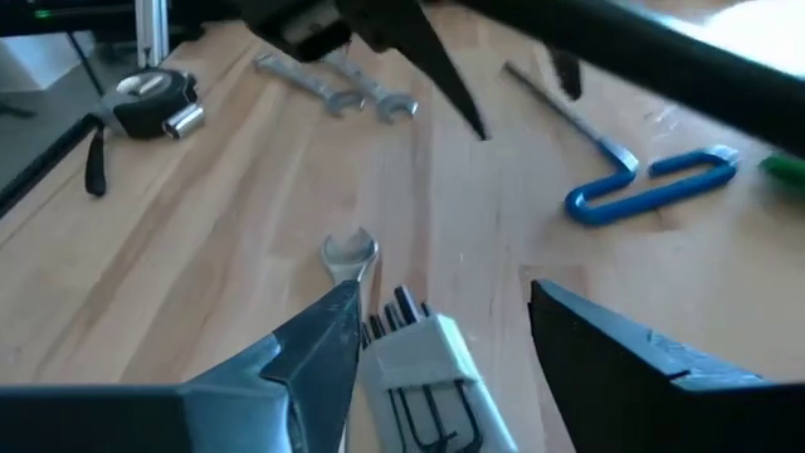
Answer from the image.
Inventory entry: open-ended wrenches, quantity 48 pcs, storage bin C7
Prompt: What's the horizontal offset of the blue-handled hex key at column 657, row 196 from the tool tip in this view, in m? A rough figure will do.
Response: 0.12 m right, more or less.

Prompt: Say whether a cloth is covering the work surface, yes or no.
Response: No, there is no cloth covering the work surface.

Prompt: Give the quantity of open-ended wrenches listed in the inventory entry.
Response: 48 pcs

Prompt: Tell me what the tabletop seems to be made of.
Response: The tabletop seems to be made of wood.

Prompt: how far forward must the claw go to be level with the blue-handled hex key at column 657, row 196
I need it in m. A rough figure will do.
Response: Around 0.11 m forward.

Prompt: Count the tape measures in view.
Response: There is one tape measure in view.

